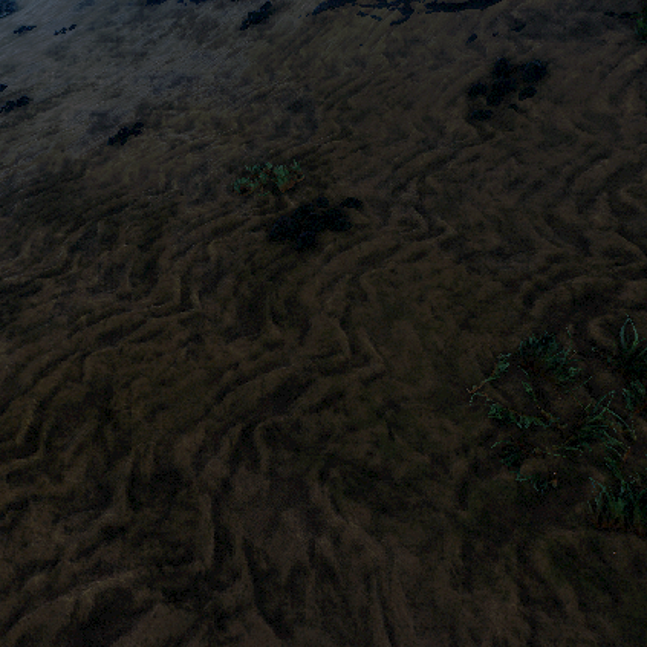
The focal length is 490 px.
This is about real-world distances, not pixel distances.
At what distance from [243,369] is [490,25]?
5144mm

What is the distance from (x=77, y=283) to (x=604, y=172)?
168 inches

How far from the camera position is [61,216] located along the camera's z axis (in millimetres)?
4850

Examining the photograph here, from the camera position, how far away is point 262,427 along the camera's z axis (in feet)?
8.79

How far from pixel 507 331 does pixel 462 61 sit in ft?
12.5

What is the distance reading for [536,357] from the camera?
280cm

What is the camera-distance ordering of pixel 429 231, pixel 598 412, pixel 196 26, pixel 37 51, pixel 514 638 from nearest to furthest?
pixel 514 638, pixel 598 412, pixel 429 231, pixel 196 26, pixel 37 51

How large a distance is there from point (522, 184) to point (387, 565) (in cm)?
316

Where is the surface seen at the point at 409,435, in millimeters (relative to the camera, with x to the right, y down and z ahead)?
(428, 573, 2597)

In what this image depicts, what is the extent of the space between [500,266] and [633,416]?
1255 millimetres

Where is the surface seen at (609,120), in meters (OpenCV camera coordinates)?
(2.36, -1.71, 4.34)

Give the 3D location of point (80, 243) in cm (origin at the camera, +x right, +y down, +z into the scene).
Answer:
(-230, -75, 438)

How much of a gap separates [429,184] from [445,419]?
2.39 metres

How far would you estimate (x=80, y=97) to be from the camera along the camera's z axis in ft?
25.6

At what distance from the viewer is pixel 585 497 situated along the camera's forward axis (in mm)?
2293

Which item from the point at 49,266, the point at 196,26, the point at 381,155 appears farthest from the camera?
the point at 196,26

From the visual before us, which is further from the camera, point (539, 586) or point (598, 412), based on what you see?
point (598, 412)

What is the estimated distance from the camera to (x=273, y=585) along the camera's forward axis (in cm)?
206

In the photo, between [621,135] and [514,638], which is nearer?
[514,638]

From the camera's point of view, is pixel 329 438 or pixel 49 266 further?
pixel 49 266

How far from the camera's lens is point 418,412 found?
2.69 metres

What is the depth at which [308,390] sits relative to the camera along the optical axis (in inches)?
112

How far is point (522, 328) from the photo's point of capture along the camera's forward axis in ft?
9.94
